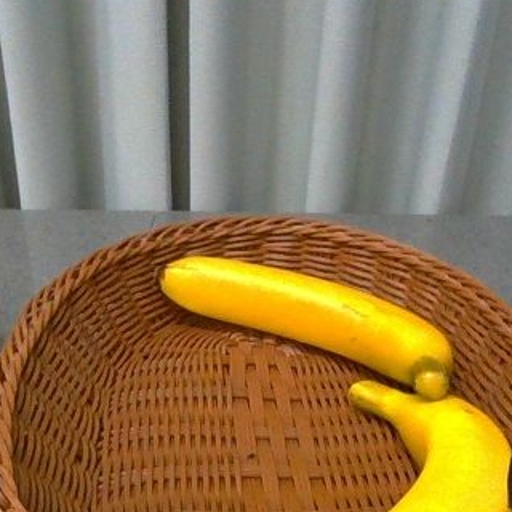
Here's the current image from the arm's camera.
In this photo, the way the table banana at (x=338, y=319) must go, left or right, to reach the oval woven wicker basket at (x=186, y=460) is left.
Toward the oval woven wicker basket at (x=186, y=460), the table banana must move in the image in this vertical direction: down.
